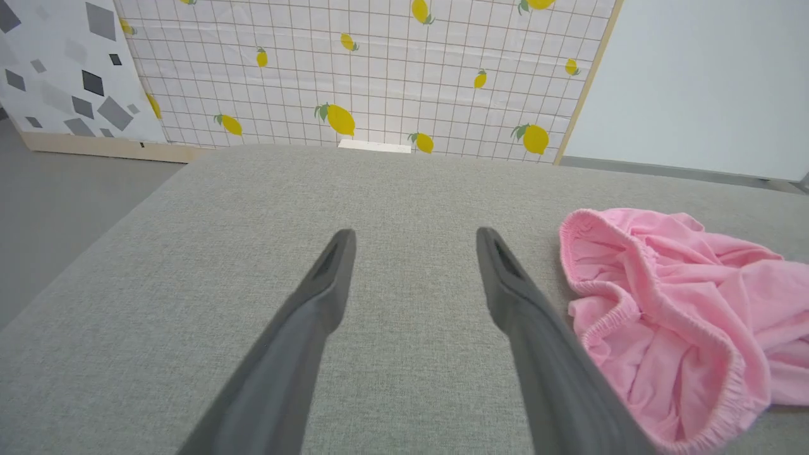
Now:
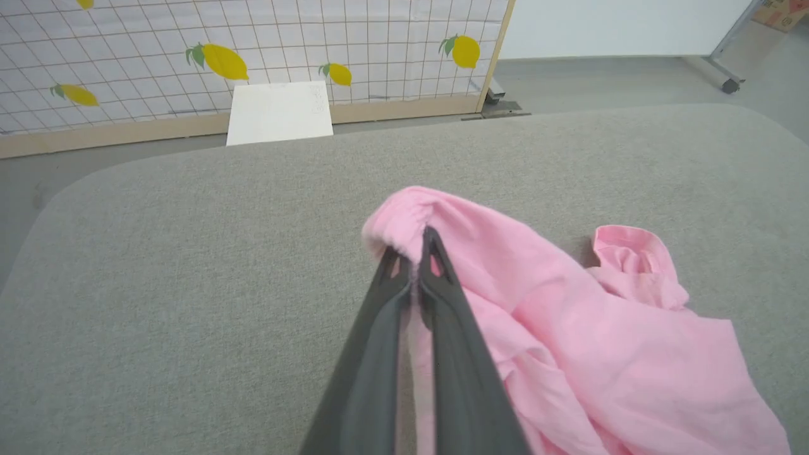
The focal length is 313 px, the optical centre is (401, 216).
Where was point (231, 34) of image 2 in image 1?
[351, 100]
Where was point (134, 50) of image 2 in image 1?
[281, 100]
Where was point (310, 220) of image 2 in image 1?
[383, 184]
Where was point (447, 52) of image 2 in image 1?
[518, 137]
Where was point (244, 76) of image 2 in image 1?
[351, 132]
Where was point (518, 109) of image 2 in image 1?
hidden
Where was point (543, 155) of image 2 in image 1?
[591, 186]
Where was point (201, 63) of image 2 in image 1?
[323, 118]
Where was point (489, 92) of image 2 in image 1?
hidden
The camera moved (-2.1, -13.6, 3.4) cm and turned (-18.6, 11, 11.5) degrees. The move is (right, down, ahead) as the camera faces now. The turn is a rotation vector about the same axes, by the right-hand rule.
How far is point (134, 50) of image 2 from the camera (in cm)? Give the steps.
Match in image 1: (281, 100)
Lens distortion: too large to triangulate
Estimated depth: about 57.3 cm
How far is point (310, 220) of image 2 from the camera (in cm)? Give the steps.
Match in image 1: (383, 184)
Lens distortion: small
With the camera's turn undone = (383, 184) rotated by (18.6, -11, -11.5) degrees = (299, 83)
Parallax in y = 83 - 220 = -137 px
Pixels from centre = 83 - 216 = -133 px
Depth = (focal length * move down - pixels from centre * move ahead) / parallax = (313 * (-13.6) - (-133) * 3.4) / (-137) = (-4256.8 - (-452.2)) / (-137) = -3804.6 / (-137) = 27.8 cm
